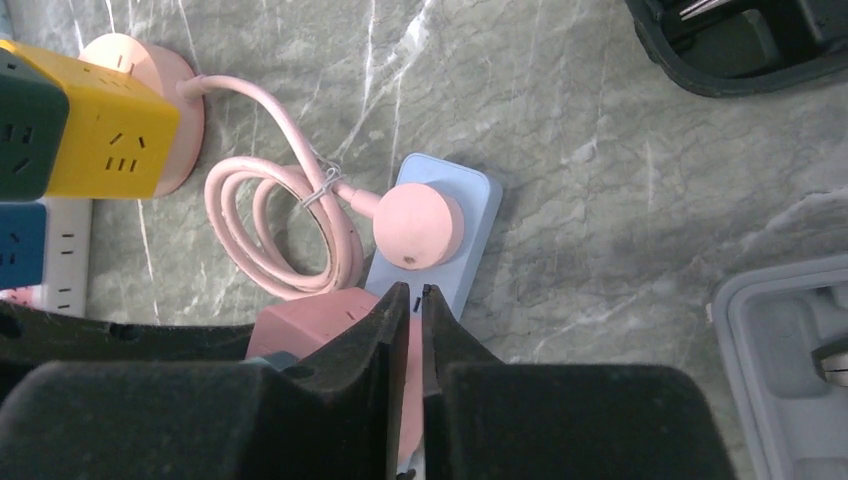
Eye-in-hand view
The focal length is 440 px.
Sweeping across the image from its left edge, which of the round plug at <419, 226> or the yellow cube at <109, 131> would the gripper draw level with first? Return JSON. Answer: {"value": "the yellow cube"}
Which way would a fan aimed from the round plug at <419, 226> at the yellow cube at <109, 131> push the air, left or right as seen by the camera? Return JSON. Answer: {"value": "left"}
